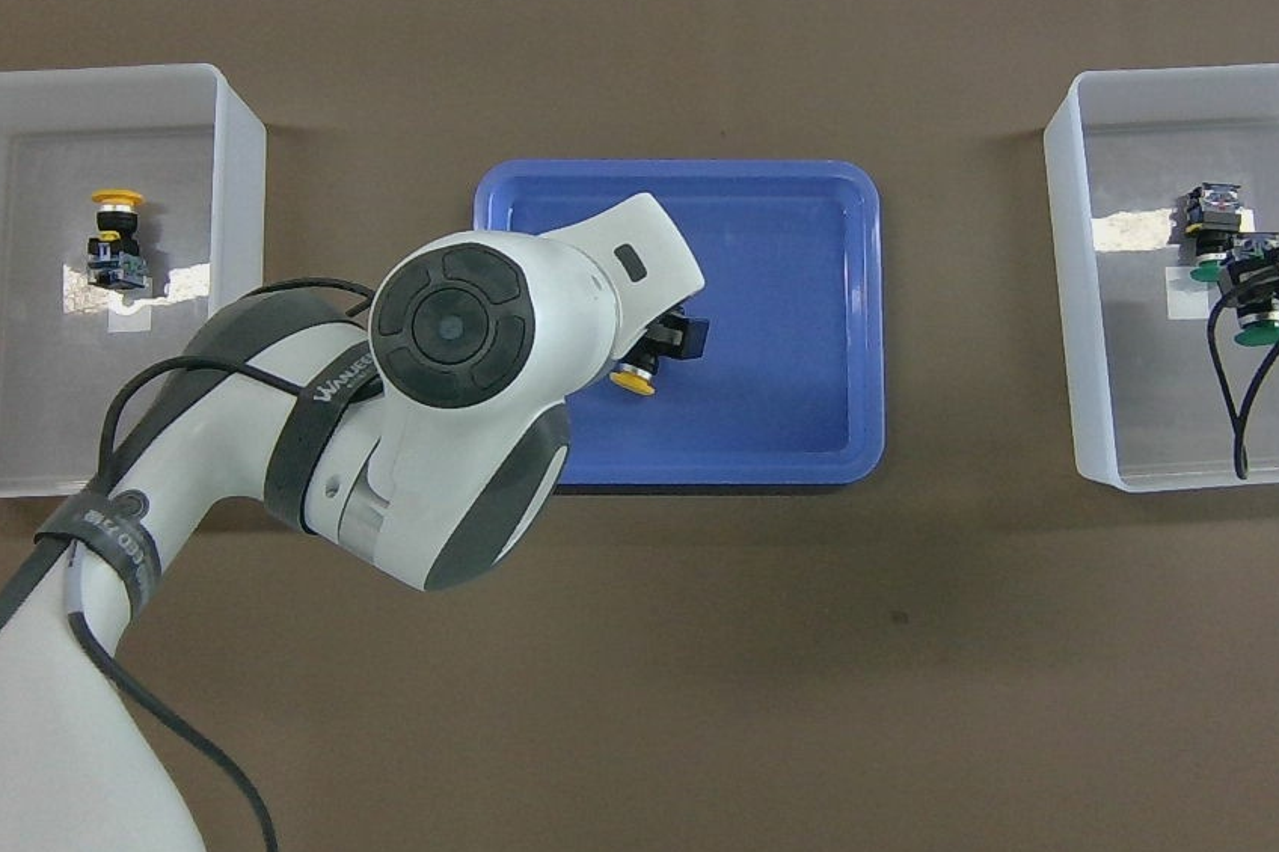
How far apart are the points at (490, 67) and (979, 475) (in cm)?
55.0
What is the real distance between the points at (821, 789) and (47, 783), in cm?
60.7
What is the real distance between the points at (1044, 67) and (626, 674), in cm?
63.7
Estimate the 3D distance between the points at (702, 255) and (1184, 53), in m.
0.47
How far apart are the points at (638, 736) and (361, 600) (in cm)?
25.2
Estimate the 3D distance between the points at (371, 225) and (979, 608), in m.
0.61
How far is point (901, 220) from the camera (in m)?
0.89
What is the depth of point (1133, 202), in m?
0.90
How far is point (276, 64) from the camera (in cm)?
90.3
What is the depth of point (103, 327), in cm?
86.4
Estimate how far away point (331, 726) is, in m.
0.83
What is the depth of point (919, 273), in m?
0.89
